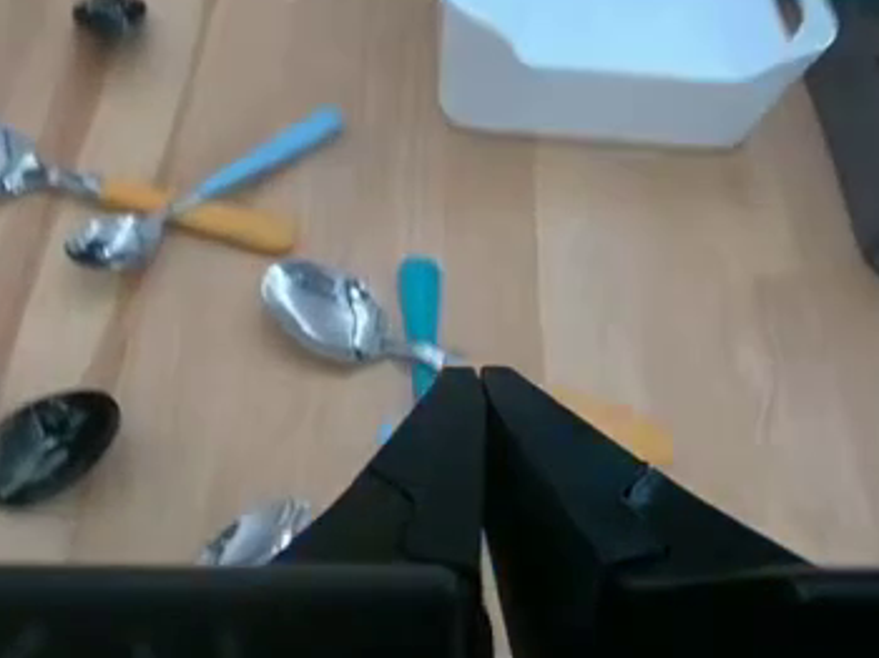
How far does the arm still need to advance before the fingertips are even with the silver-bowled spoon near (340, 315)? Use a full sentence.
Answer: Counting only the direction the gripper points, the silver-bowled spoon near (340, 315) is ahead of the jaw tips by 22.9 centimetres.
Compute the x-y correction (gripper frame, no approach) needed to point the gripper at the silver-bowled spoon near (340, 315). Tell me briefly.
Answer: Shift 3.6 centimetres left and 9.3 centimetres down.
